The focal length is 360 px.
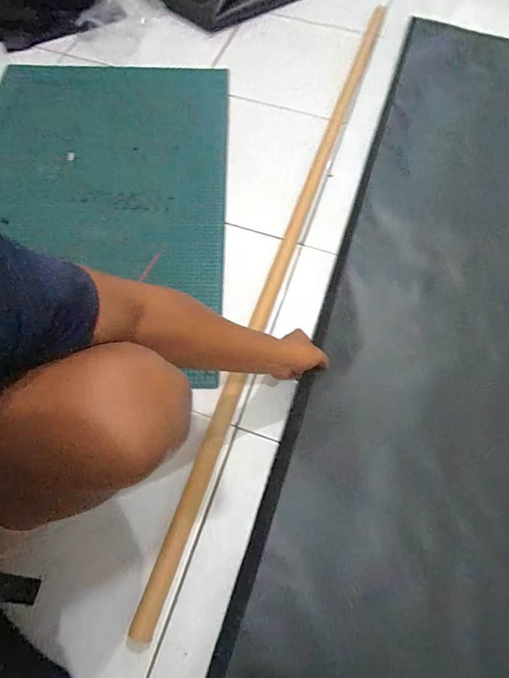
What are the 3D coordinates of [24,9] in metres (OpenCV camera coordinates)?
(-0.680, -0.977, 1.050)

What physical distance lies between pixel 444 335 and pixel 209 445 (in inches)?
18.34

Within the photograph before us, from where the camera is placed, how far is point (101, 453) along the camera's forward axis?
0.236 m

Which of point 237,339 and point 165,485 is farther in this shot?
point 165,485

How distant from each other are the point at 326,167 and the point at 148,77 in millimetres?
577

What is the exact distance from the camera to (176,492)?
56.3cm

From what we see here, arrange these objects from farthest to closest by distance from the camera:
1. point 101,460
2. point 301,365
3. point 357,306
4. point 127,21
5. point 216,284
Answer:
point 127,21 → point 216,284 → point 357,306 → point 301,365 → point 101,460

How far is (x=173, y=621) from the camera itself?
1.663ft

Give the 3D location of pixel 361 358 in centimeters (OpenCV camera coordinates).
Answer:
(19.4, 3.6, 64.5)

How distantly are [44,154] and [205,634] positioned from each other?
101.4cm

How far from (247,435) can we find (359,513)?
0.707ft

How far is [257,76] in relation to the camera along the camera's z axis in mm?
1001

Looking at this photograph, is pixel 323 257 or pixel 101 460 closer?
pixel 101 460

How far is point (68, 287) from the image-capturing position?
0.909 feet

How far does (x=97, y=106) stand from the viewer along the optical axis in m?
0.898

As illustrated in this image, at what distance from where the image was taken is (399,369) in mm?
637

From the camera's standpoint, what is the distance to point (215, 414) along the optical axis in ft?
1.985

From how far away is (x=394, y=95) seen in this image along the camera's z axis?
0.908 metres

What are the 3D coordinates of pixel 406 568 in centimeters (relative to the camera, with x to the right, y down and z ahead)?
(22.2, 33.5, 52.6)

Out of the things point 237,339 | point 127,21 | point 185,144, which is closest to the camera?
point 237,339

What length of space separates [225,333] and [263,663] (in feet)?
1.432

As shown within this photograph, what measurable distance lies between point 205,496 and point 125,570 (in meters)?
0.145

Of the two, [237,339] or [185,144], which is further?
[185,144]
